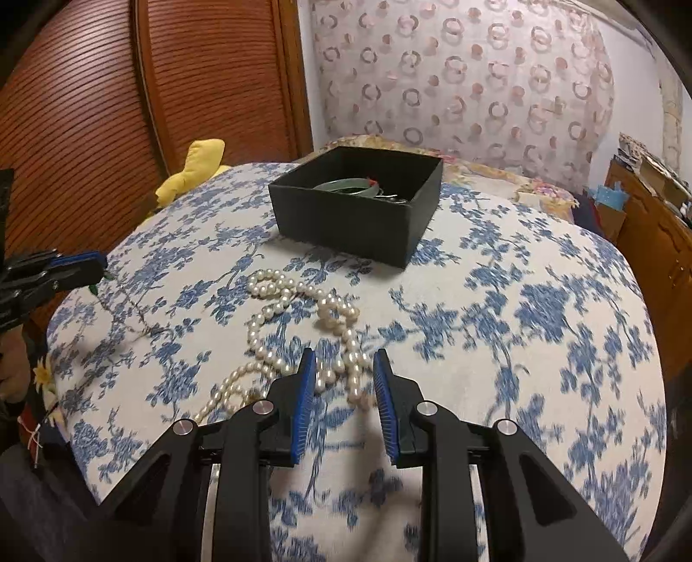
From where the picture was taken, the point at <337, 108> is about 1865mm away.
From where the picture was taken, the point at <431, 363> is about 150mm away.
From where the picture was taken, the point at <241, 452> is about 57mm away.
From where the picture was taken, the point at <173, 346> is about 170mm away.
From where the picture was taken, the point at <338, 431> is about 127mm away.
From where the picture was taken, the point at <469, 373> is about 142mm away.
